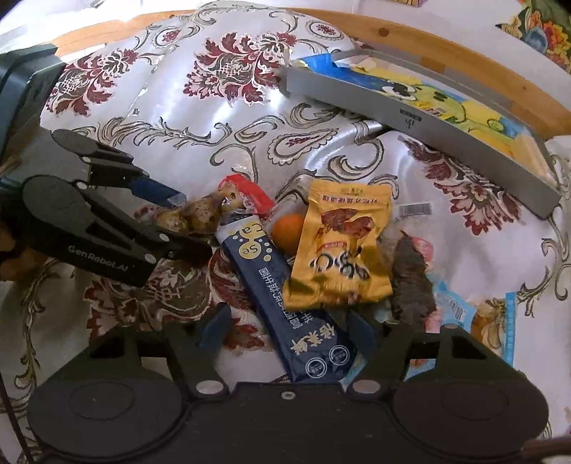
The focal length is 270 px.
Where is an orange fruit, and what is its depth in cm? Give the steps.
Position in the image: (286, 232)
Endpoints: (282, 252), (290, 213)
Apparent size = √((290 − 282)² + (252 − 213)²) = 40 px
True size ≈ 3.1 cm
Distance = focal length × true size / apparent size = 270 × 3.1 / 40 = 20.9 cm
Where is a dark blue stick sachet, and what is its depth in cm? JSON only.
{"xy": [316, 352], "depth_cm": 14.0}
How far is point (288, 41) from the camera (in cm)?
32.9
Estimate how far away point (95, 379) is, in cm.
4.8
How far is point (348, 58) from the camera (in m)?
0.369
